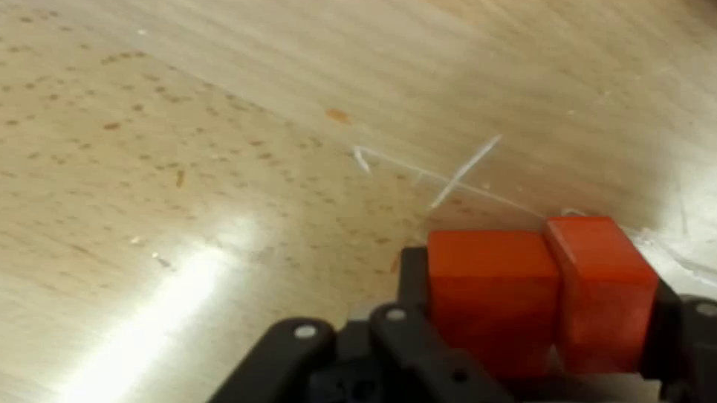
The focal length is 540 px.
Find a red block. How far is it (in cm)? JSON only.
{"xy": [492, 267], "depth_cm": 13.7}
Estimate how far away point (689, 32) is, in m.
0.136
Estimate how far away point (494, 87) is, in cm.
14.4
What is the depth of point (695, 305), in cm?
12.6
